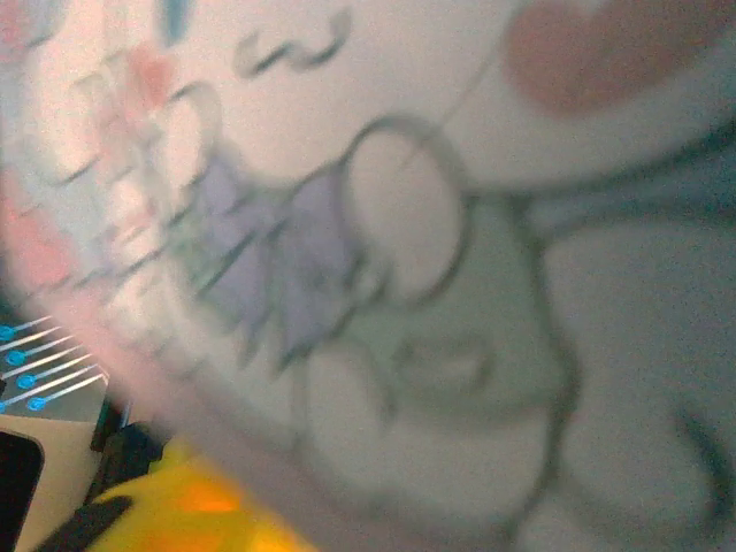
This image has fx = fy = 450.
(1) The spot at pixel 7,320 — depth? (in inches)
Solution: 22.0
